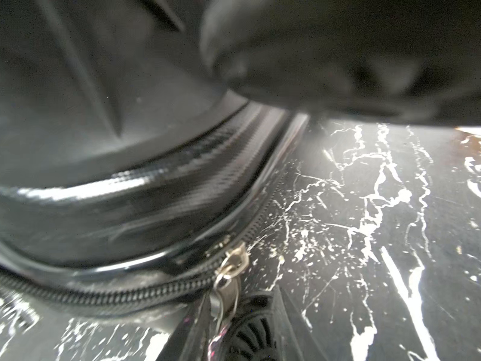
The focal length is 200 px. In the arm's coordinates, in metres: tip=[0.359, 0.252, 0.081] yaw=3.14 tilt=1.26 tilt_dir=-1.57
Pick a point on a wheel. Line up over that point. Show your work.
Wheel: pixel (252, 337)
Spot straight below the gripper: (243, 332)
Offset right in the picture ≈ 0.002 m
Offset up in the picture ≈ -0.019 m
Picture right, in the arm's axes = (cos(yaw), sin(yaw)) = (cos(3.14), sin(3.14)) = (-1.000, 0.002)
Picture up, in the arm's axes = (-sin(yaw), cos(yaw)) = (-0.002, -1.000)
Move = offset right × picture right + offset up × picture up = 0.002 × (-1.000, 0.002) + (-0.019) × (-0.002, -1.000) = (-0.002, 0.019) m
Target = tip + move = (0.359, 0.252) + (-0.002, 0.019) = (0.357, 0.271) m
Length of the move = √((-0.002)² + 0.019²) = 0.019 m
Lined up already (within 0.02 m)? 0.019 < 0.02, so yes
